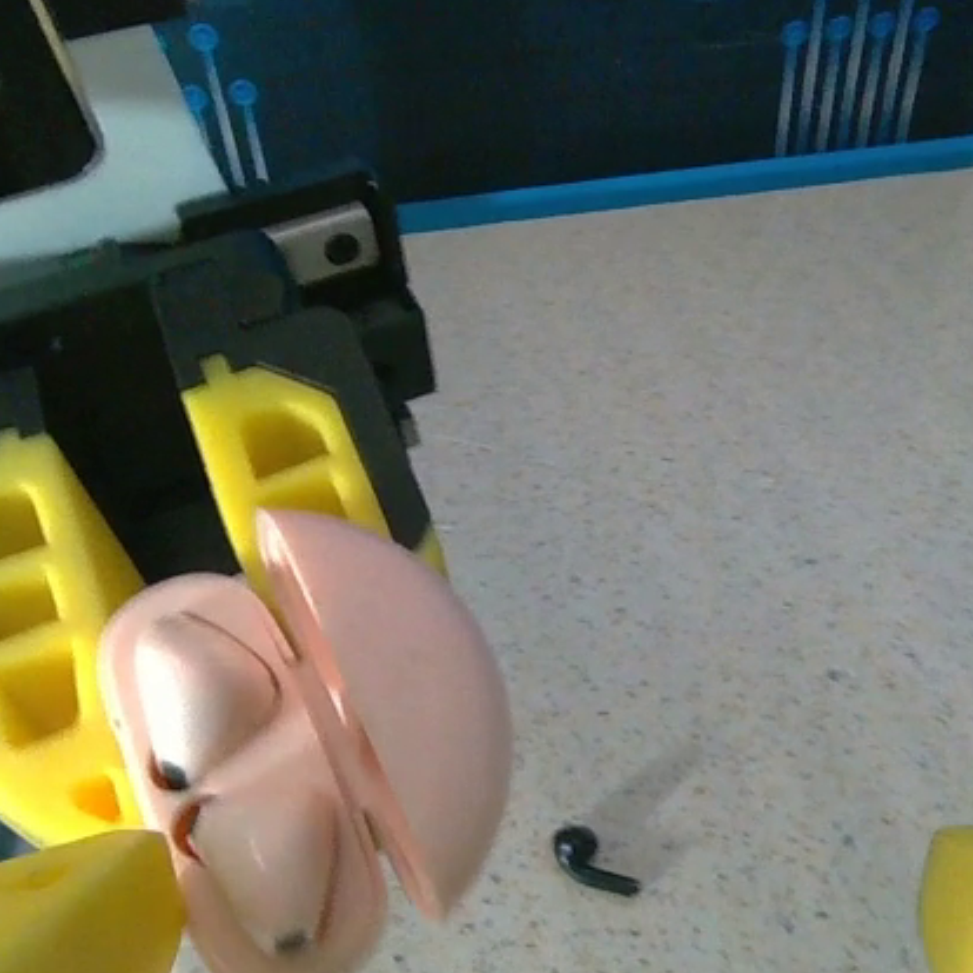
If you stood where the camera is, facing the same way, which way, left or right, would you turn your head to look straight at the pale earbud located at (x=207, y=689)?
A. left B. right
A
Where would you grab the pale earbud located at (x=207, y=689), its left or right side, to pull it out toward the nearest side edge of the image?
A. left B. right
A
Which side of the image centre has room free of the pink charging case located at (x=311, y=746), left or right?
A. right B. left
A
